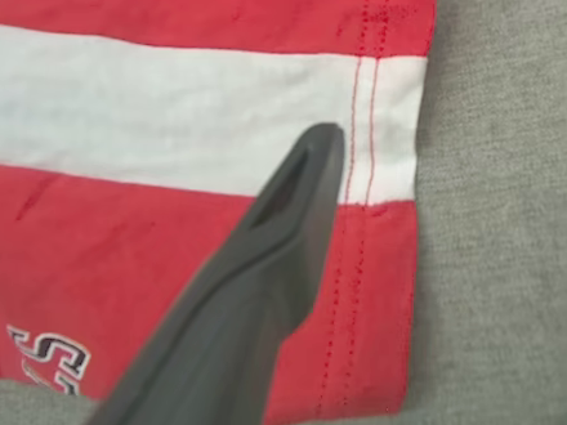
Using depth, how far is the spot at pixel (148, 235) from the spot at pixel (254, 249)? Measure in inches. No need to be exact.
3 in
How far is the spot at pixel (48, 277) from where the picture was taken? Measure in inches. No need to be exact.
7 in
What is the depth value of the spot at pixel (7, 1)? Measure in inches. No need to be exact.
7 in
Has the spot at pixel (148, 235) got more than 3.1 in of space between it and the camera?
yes
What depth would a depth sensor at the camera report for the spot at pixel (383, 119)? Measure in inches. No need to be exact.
6 in
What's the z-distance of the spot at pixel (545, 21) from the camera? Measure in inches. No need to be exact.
6 in
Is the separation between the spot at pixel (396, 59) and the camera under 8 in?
yes
